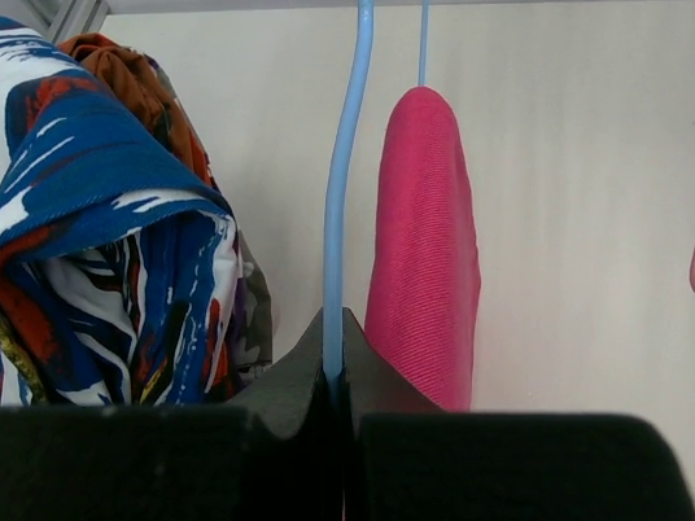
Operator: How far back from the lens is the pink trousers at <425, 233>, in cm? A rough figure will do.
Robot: Maybe 21 centimetres.
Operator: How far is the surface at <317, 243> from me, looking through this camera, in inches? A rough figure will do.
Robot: It's roughly 20 inches from the lens.
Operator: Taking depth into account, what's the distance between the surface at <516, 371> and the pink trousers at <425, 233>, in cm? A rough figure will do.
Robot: Approximately 26 centimetres.
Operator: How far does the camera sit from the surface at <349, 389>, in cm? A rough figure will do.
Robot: Maybe 9 centimetres.
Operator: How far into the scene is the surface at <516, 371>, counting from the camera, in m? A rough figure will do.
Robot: I'd estimate 0.42 metres.
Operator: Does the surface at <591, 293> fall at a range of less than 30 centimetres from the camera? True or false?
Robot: False.
